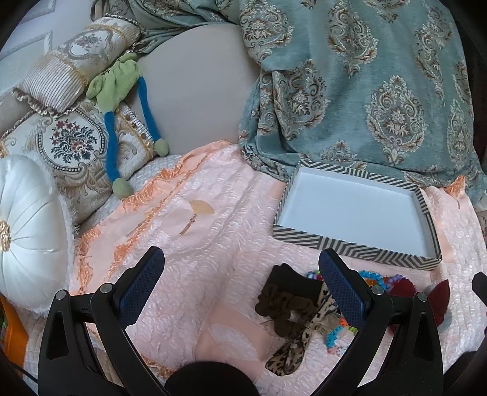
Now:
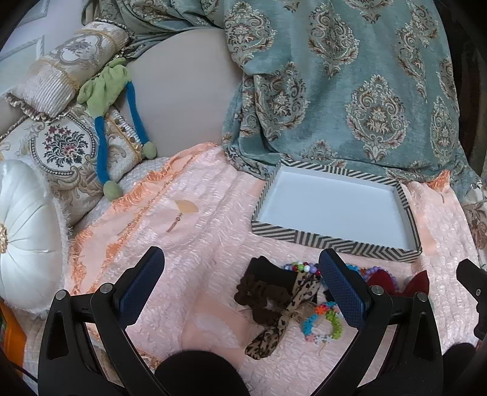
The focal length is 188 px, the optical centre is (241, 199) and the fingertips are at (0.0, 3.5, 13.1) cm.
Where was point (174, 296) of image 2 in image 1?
[189, 305]
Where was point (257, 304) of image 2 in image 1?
[280, 316]
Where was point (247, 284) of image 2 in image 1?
[269, 295]
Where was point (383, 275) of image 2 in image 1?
[406, 284]
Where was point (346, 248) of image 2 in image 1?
[369, 255]
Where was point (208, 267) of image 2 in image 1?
[226, 275]
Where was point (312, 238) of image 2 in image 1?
[337, 244]
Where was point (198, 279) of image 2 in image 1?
[216, 288]
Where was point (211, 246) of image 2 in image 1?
[230, 252]
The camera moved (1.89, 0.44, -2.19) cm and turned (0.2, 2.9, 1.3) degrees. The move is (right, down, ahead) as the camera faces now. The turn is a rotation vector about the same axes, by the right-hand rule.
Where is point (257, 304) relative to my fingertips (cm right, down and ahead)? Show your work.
Match in image 1: (280, 316)
Lens distortion: too large to triangulate
Estimated depth ≈ 20.9 cm
Right of the camera ≈ 2.0 cm
Down from the camera ≈ 13.1 cm
Offset = (right, down, depth) − fingertips = (2.0, 13.1, 20.9) − (0.0, 3.5, 13.1) = (2.0, 9.6, 7.8) cm
Between the fingers? no
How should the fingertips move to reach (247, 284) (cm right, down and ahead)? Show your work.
Match in image 1: (269, 295)
Lens distortion: too large to triangulate
Estimated depth ≈ 22.5 cm
Right of the camera ≈ 0.8 cm
Down from the camera ≈ 11.0 cm
Offset = (right, down, depth) − fingertips = (0.8, 11.0, 22.5) − (0.0, 3.5, 13.1) = (0.8, 7.5, 9.4) cm
Between the fingers? no
